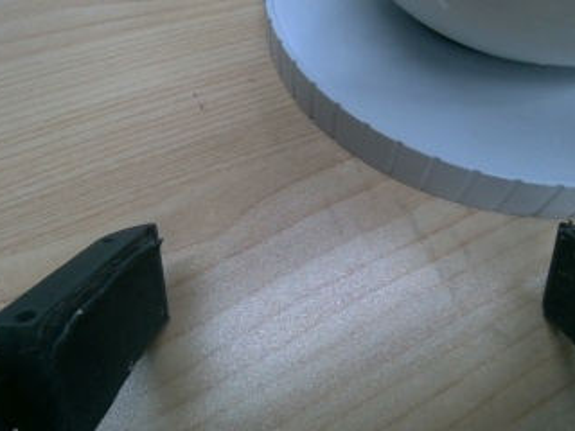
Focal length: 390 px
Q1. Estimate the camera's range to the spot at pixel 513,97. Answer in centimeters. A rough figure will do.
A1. 13 cm

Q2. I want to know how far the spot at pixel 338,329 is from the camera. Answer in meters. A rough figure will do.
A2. 0.11 m

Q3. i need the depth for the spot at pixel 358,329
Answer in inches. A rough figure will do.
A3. 5 in

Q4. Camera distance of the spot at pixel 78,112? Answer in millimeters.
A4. 157 mm

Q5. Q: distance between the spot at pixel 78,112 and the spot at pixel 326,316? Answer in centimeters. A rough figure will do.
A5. 12 cm

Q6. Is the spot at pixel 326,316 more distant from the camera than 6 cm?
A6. Yes

